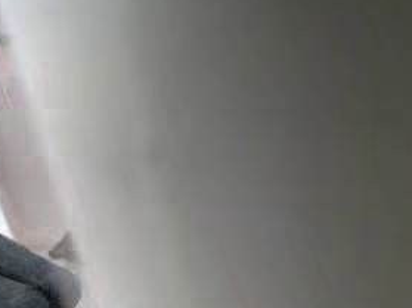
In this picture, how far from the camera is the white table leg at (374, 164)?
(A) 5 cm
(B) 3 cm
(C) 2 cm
(A)
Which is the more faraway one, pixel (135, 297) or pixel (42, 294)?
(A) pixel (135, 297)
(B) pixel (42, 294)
(B)
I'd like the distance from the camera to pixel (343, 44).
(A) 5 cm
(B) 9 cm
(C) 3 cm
(A)
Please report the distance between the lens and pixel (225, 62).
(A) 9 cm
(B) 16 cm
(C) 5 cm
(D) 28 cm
(C)
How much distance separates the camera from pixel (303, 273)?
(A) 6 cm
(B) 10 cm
(A)
